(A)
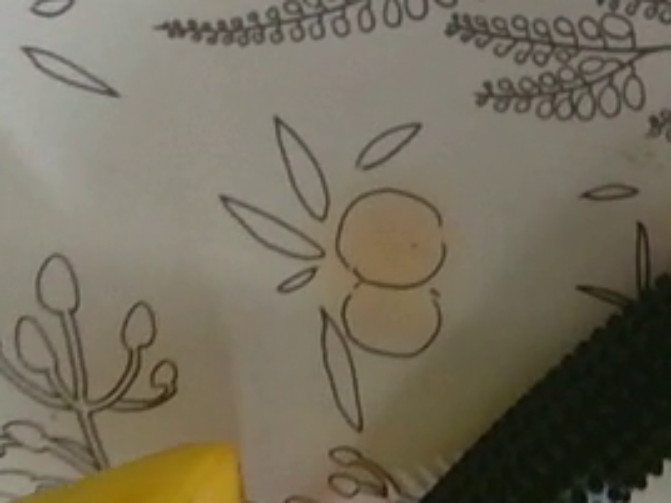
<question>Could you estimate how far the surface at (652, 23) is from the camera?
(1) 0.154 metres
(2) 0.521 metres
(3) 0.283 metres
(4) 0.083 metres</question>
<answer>(4)</answer>
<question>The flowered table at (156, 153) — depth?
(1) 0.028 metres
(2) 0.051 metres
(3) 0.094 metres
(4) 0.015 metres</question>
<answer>(3)</answer>
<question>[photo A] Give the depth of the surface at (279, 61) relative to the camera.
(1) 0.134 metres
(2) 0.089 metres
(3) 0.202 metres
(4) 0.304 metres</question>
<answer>(2)</answer>
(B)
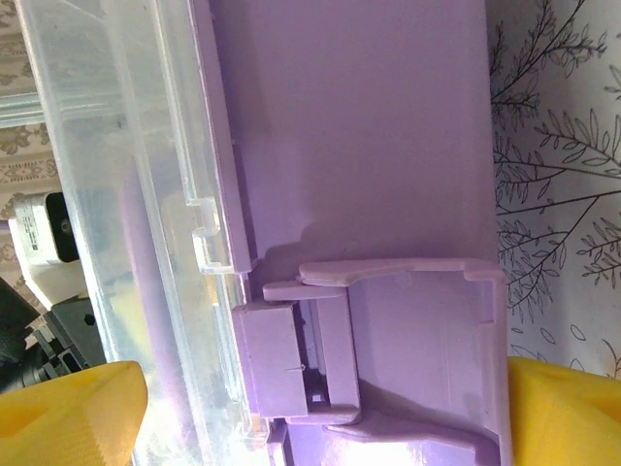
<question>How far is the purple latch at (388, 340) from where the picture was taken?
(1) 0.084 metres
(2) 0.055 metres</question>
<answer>(1)</answer>
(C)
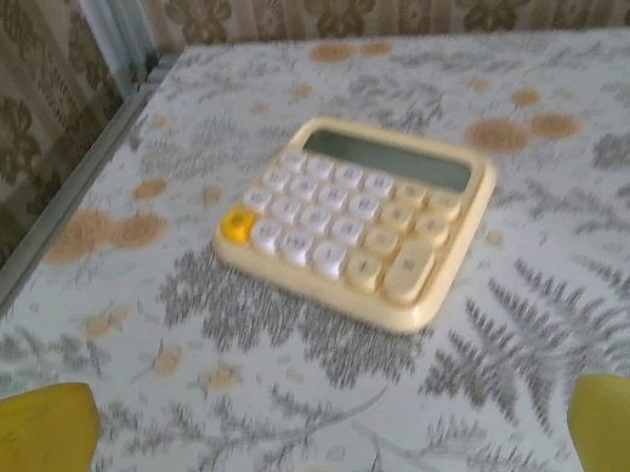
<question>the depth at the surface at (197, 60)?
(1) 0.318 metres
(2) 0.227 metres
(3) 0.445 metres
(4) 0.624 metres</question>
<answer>(3)</answer>
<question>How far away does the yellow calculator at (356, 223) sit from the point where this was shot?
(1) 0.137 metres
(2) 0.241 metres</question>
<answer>(2)</answer>
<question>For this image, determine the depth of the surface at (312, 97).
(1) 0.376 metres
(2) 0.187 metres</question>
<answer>(1)</answer>
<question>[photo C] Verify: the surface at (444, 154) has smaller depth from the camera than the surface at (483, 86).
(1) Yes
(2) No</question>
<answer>(1)</answer>
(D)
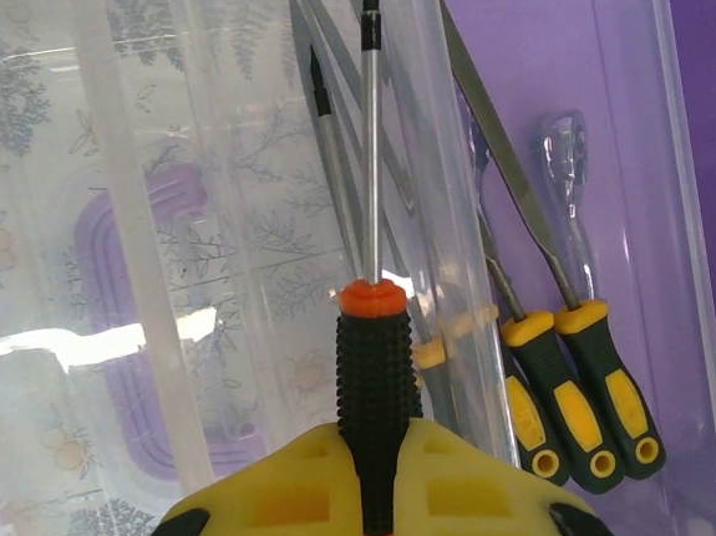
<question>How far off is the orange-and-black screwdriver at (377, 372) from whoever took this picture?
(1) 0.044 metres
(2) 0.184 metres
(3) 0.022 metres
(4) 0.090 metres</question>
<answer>(4)</answer>
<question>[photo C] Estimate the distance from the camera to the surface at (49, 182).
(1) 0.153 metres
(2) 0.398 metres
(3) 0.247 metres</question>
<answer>(2)</answer>
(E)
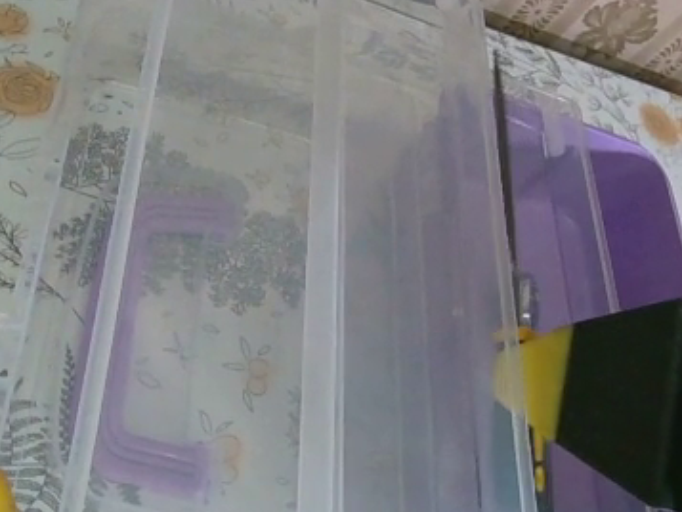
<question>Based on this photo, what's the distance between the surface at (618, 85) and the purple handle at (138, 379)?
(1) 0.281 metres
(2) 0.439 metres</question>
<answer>(2)</answer>
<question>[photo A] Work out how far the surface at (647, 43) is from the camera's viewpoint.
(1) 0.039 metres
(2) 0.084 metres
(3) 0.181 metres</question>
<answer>(2)</answer>
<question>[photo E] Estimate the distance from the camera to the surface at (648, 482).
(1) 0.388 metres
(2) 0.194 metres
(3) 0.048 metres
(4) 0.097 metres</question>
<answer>(2)</answer>
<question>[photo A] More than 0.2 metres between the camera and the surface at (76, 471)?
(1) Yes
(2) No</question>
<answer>(2)</answer>
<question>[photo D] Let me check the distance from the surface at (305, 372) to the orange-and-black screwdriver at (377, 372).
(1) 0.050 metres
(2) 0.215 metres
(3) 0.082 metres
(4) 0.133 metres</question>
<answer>(4)</answer>
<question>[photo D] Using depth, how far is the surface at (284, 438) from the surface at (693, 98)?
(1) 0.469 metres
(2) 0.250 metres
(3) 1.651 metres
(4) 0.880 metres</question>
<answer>(2)</answer>
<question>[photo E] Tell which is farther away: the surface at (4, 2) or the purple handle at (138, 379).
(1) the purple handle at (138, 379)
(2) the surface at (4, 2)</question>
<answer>(2)</answer>
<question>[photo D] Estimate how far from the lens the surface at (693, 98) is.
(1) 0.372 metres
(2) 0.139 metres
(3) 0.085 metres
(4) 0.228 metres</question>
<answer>(4)</answer>
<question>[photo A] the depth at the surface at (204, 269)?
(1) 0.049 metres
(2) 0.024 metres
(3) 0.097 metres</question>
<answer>(3)</answer>
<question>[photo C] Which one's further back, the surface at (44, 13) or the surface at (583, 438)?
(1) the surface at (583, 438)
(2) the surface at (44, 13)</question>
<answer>(2)</answer>
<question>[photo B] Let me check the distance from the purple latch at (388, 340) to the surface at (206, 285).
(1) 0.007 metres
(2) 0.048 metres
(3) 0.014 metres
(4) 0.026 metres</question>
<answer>(2)</answer>
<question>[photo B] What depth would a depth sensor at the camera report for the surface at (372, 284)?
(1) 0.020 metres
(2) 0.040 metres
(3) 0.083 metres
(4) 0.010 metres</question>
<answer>(3)</answer>
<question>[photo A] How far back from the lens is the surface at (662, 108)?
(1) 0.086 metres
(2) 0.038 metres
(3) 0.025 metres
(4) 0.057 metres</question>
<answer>(1)</answer>
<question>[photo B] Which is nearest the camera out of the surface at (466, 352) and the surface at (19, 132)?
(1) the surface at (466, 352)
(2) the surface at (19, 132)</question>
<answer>(1)</answer>
